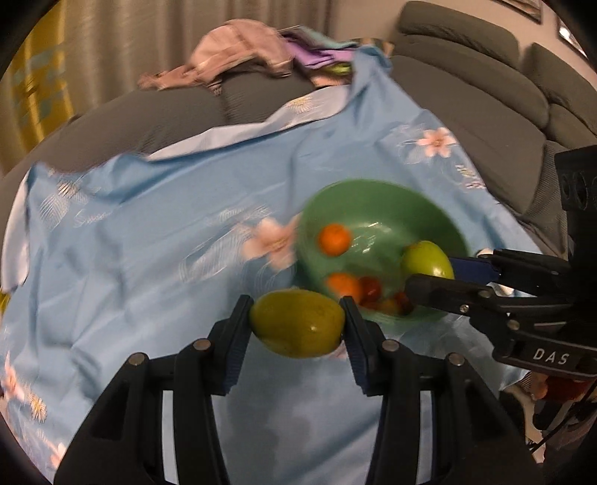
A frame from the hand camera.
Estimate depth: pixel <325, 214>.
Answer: About 292 millimeters
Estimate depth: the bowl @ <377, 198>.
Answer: About 308 millimeters
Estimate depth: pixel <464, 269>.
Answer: About 126 millimeters
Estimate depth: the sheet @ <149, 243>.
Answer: About 295 millimeters
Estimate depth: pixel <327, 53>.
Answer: About 451 millimeters
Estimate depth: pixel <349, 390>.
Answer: About 179 millimeters
